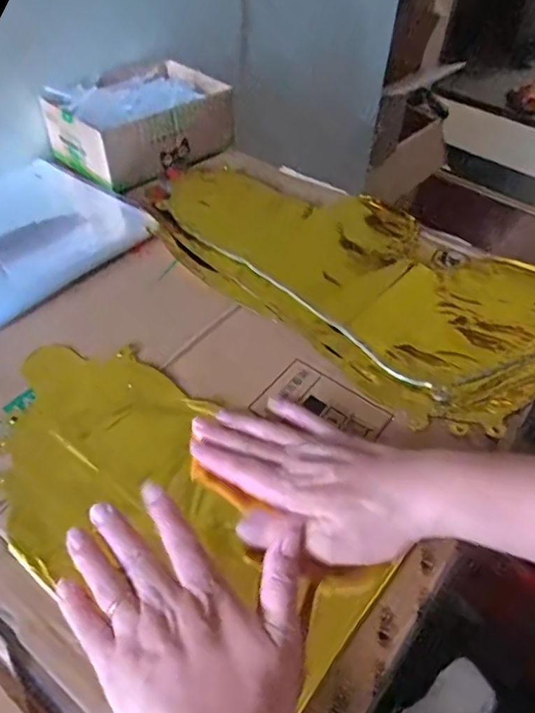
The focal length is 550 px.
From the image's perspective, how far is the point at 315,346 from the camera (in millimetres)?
457

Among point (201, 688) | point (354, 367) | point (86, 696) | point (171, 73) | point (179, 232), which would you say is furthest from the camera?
point (171, 73)

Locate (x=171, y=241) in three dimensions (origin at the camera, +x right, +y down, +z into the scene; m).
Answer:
(-0.091, -0.109, 0.522)

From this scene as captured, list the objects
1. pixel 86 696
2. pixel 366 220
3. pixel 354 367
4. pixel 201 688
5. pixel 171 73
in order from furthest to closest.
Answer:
pixel 171 73 > pixel 366 220 > pixel 354 367 > pixel 86 696 > pixel 201 688

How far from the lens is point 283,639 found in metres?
0.276

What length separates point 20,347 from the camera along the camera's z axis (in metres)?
0.442

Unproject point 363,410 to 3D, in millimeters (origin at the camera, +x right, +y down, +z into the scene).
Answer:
(73, 41, 416)

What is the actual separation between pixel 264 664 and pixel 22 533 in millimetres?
171

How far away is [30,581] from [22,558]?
1.6cm

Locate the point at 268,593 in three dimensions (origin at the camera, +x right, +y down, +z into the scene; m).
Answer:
(0.000, 0.125, 0.292)

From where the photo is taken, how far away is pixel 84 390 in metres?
0.411

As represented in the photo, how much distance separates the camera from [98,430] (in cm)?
38.9

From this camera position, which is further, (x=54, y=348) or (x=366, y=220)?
(x=366, y=220)

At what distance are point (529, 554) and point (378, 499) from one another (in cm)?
9.1

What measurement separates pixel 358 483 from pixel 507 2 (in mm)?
369

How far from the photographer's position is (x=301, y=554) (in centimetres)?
30.5

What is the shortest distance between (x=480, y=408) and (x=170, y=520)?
0.246m

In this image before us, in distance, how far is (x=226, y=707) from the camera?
0.251 metres

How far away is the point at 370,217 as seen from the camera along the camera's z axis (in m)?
0.606

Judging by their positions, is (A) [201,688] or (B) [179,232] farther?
(B) [179,232]

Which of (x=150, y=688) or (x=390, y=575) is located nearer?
(x=150, y=688)

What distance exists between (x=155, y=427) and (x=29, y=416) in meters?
0.094

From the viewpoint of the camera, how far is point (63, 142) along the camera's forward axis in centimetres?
62.1
